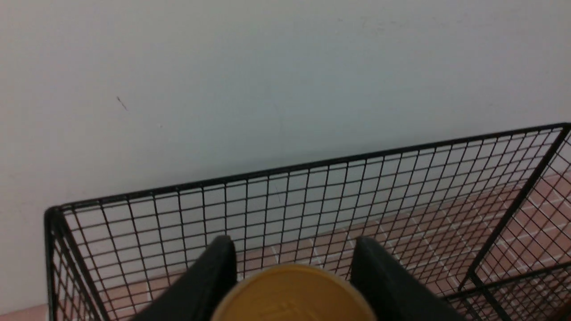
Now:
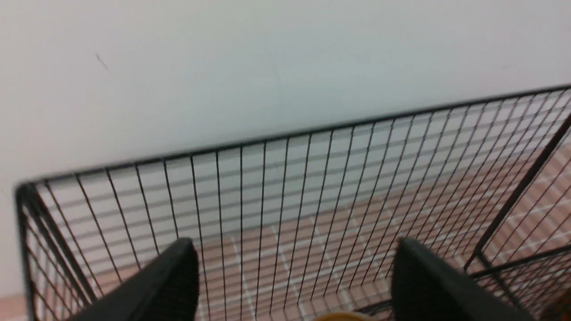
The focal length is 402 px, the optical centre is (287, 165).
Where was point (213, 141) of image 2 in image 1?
[220, 173]
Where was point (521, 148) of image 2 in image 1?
[505, 180]
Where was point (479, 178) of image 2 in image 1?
[468, 205]
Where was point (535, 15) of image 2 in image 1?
[514, 64]
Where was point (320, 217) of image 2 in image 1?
[318, 239]
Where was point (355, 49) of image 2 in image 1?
[351, 94]
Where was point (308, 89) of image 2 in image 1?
[308, 127]
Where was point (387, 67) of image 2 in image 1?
[379, 108]
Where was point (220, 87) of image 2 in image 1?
[230, 126]
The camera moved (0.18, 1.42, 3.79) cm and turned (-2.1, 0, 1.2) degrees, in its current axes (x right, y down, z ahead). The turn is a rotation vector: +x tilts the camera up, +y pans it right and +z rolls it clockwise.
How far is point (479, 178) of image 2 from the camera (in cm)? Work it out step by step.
Same point in image 1: (468, 205)
Lens distortion: small
Corrected for the turn = (468, 205) rotated by (2.1, 0, -1.2) degrees = (468, 186)
Shift in x = 468 - 479 = -11 px
Pixels from centre = 468 - 287 = 181 px
Depth = (focal length * move right - pixels from centre * move ahead) / shift = (402 * 0.18 - 181 * 3.79) / (-11) = (72.36 - 685.99) / (-11) = -613.63 / (-11) = 55.8 cm
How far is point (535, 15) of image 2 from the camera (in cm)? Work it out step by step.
Same point in image 1: (514, 64)
Lens distortion: small
Corrected for the turn = (514, 64) rotated by (2.1, 0, -1.2) degrees = (514, 43)
Shift in y = 43 - 15 = 28 px
Pixels from centre = 43 - 165 = -122 px
Depth = (focal length * move down - pixels from centre * move ahead) / shift = (402 * 1.42 - (-122) * 3.79) / 28 = (570.84 - (-462.38)) / 28 = 1033.22 / 28 = 36.9 cm
